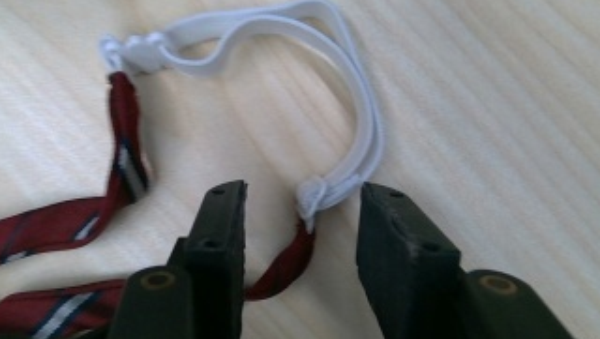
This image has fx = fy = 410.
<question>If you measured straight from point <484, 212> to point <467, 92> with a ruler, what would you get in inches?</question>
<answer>1.4 inches</answer>
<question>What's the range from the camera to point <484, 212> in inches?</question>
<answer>I'd estimate 5.0 inches.</answer>
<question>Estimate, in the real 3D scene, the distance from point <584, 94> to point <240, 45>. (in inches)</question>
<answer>I get 4.0 inches.</answer>
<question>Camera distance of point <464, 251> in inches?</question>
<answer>Its depth is about 5.0 inches.</answer>
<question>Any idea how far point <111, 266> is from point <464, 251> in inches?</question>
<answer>It's about 4.3 inches.</answer>
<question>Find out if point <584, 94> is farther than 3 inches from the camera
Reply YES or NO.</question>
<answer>YES</answer>
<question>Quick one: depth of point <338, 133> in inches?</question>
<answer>4.9 inches, roughly.</answer>
